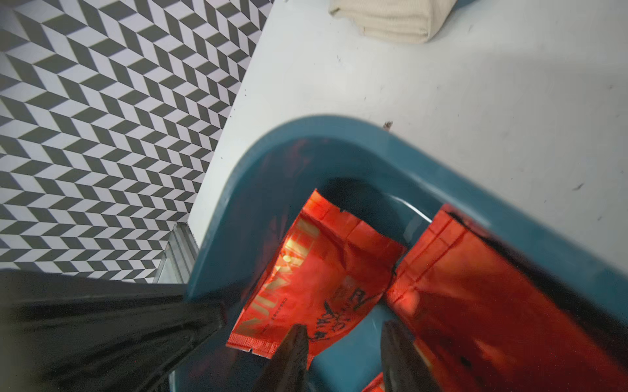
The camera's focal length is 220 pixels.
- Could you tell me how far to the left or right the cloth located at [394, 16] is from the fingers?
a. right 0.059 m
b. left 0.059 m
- a
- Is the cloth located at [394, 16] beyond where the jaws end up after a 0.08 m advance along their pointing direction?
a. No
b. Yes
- b
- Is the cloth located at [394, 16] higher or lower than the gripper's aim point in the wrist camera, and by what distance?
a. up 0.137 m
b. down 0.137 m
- a
